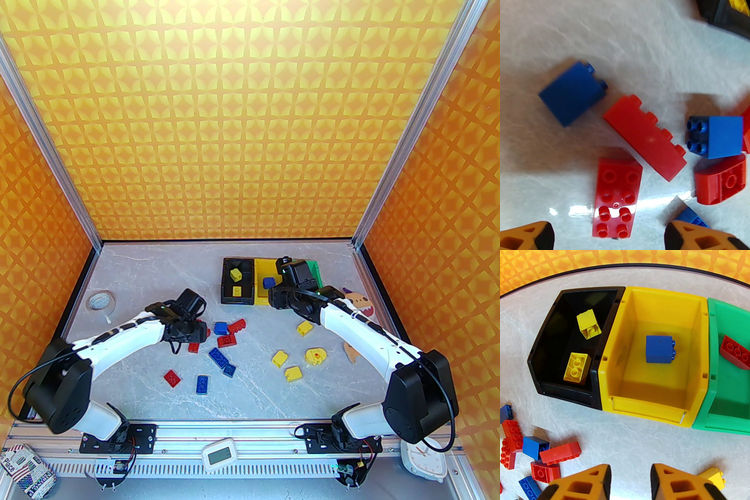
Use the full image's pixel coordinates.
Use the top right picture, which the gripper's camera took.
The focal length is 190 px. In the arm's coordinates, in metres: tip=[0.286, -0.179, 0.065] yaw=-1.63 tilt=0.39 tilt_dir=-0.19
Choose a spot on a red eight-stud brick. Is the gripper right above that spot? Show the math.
Red eight-stud brick: pixel (615, 198)
Where the gripper would land: (591, 185)
Error right in the image: about 0.016 m
Error up in the image: about -0.003 m
Image right, in the arm's axes = (cos(yaw), sin(yaw)) = (cos(-1.63), sin(-1.63)) = (-0.059, -0.998)
Image up, in the arm's axes = (-sin(yaw), cos(yaw)) = (0.998, -0.059)
Move = error right * image right + error up * image up = 0.016 * (-0.059, -0.998) + (-0.003) * (0.998, -0.059) = (-0.004, -0.016) m
Goal = tip + move = (0.286, -0.179) + (-0.004, -0.016) = (0.282, -0.195) m
Length of the move = sqrt((-0.004)^2 + (-0.016)^2) = 0.016 m
Lined up (within 0.02 m)? 0.016 < 0.02, so yes
